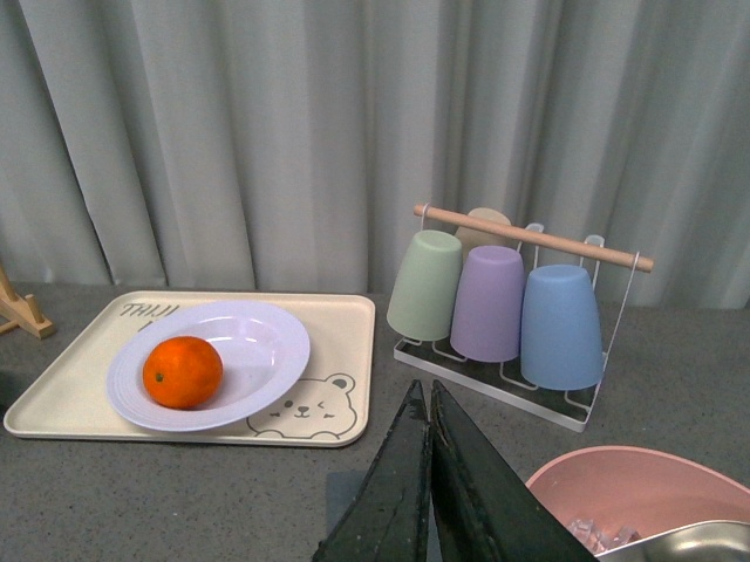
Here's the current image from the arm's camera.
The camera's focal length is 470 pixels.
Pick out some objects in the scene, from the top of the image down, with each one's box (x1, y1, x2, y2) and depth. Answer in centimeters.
- cup drying rack: [394, 204, 654, 432], 53.1 cm
- beige cup: [455, 207, 511, 261], 54.9 cm
- green cup: [387, 229, 463, 342], 50.3 cm
- purple cup: [450, 246, 525, 363], 46.3 cm
- wooden stand: [0, 263, 56, 340], 61.6 cm
- blue cup: [520, 265, 604, 391], 43.4 cm
- beige bear tray: [5, 292, 375, 447], 50.7 cm
- white plate: [107, 301, 311, 432], 58.6 cm
- orange fruit: [143, 336, 223, 409], 45.8 cm
- pink bowl: [526, 446, 750, 537], 34.3 cm

